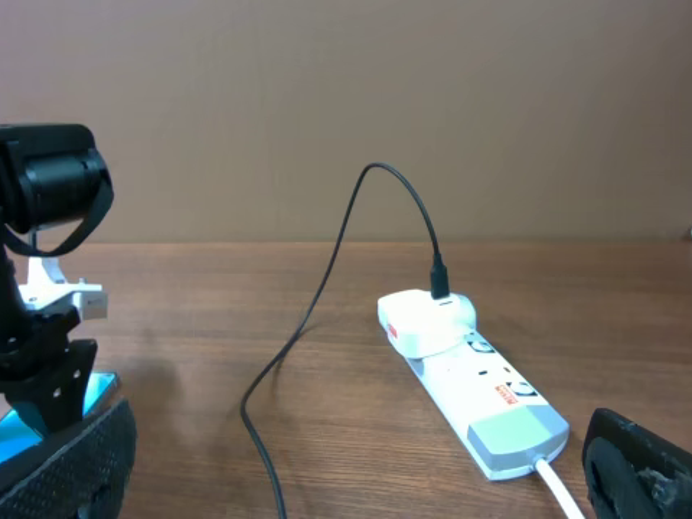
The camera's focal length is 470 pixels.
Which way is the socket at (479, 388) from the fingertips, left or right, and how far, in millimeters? Right: 84 mm
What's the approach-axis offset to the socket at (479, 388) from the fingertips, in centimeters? 19.5 cm
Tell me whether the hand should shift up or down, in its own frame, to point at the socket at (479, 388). Down
